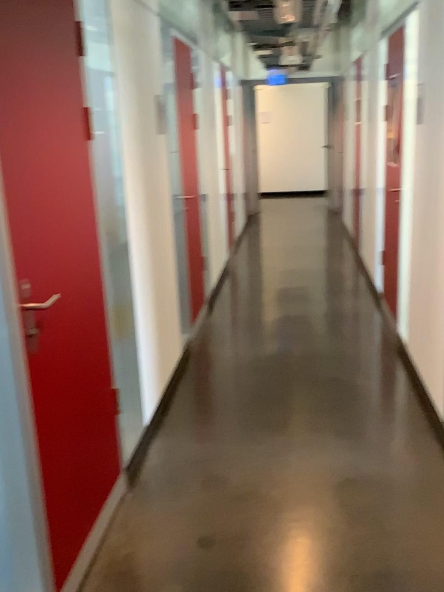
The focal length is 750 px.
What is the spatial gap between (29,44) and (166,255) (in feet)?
7.14

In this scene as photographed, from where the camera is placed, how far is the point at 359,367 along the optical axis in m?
4.81

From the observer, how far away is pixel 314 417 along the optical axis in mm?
4083

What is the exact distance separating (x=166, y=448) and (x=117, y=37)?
1.94 m

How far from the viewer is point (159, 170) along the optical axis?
14.0 feet

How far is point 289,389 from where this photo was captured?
14.9 feet

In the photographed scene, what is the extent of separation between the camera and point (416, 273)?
4.50 metres

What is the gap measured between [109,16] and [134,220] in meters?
0.89

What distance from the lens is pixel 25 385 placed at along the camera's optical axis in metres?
2.16

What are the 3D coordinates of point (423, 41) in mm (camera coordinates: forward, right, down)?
(4205, 1111, -1403)

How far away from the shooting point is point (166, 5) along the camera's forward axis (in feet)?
14.9

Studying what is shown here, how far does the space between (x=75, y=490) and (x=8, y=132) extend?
1217 millimetres

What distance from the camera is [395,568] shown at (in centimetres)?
263

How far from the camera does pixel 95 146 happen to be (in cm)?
296

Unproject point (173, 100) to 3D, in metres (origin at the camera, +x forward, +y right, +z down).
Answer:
(4.82, -0.30, -1.22)

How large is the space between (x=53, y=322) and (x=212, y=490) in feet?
4.19

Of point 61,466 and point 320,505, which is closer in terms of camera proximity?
point 61,466

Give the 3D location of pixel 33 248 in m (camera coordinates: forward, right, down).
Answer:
(2.24, -0.55, -0.14)

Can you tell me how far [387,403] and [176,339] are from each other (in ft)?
4.54
